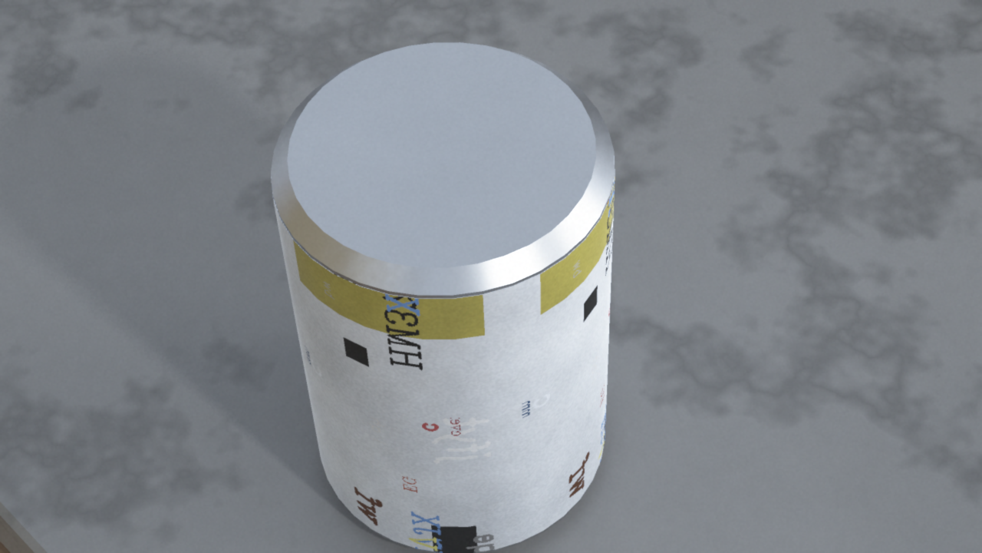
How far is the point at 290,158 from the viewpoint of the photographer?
1.245 feet

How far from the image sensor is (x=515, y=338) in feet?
1.232

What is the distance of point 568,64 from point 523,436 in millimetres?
180

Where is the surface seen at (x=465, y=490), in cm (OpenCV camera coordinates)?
(-0.6, 5.0, 41.6)

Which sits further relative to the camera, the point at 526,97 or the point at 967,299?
the point at 967,299

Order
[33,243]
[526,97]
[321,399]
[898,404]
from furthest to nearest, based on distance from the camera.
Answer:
1. [33,243]
2. [898,404]
3. [321,399]
4. [526,97]

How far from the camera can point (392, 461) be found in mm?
412

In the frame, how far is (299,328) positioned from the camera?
406mm

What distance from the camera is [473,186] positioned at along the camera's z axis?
373mm

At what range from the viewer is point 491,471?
0.411 metres

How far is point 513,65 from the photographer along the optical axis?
0.396m

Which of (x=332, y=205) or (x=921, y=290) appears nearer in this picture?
(x=332, y=205)

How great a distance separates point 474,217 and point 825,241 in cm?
16.9

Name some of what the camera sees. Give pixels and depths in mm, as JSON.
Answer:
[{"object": "can", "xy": [451, 289], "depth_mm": 360}]

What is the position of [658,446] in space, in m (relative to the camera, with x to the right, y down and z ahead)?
(0.043, 0.044, 0.462)

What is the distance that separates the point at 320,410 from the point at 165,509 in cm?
6.0

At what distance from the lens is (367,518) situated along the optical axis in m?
0.440

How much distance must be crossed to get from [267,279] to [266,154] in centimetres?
4.8
